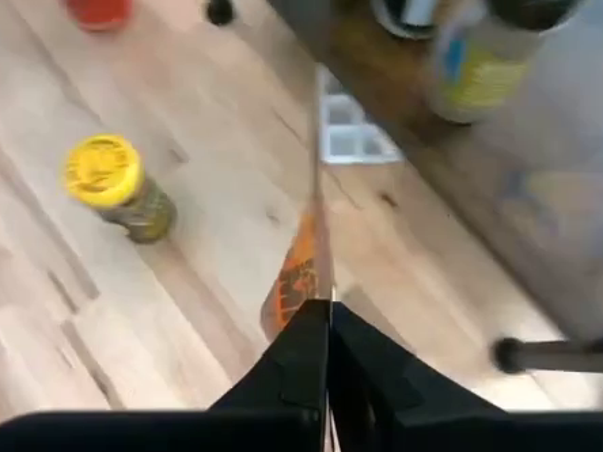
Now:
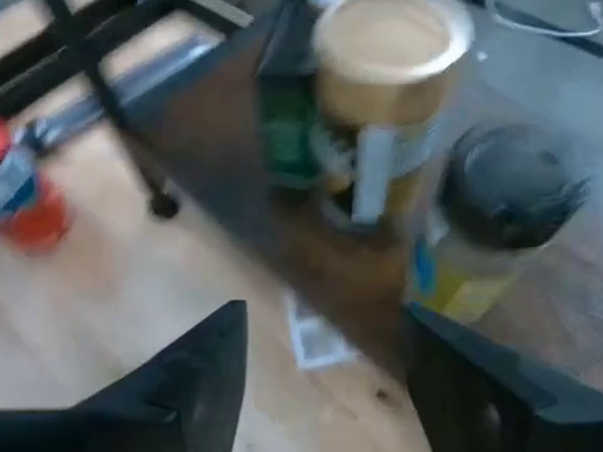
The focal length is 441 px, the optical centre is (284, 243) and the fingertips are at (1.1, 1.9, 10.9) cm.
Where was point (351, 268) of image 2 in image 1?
[389, 67]
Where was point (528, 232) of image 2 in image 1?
[543, 13]
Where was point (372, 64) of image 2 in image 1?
out of view
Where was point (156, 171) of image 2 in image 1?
out of view
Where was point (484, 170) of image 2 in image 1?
out of view
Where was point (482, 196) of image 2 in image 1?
out of view
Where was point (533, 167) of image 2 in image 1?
out of view
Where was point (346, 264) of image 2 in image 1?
[386, 63]
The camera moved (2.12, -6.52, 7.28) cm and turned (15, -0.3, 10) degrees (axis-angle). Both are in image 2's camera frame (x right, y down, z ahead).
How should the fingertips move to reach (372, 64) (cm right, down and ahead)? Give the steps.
In image 1: out of view, so can't triangulate
Depth by eye ≈ 16.6 cm
Right of the camera = (x - centre x) · depth / focal length = (372 - 284) · 16.6 / 441 = 3.3 cm
Down from the camera = (y - centre y) · depth / focal length = (64 - 243) · 16.6 / 441 = -6.7 cm
From the fingertips = (right, down, depth) - fingertips = (3.3, -6.7, 16.6) - (1.1, 1.9, 10.9) = (2.2, -8.6, 5.7) cm
Between the fingers? no
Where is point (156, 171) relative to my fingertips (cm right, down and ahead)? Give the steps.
In image 1: out of view, so can't triangulate
Depth by eye ≈ 30.1 cm
Right of the camera = (x - centre x) · depth / focal length = (156 - 284) · 30.1 / 441 = -8.7 cm
Down from the camera = (y - centre y) · depth / focal length = (171 - 243) · 30.1 / 441 = -4.9 cm
From the fingertips = (right, down, depth) - fingertips = (-8.7, -4.9, 30.1) - (1.1, 1.9, 10.9) = (-9.8, -6.8, 19.2) cm
Between the fingers? no
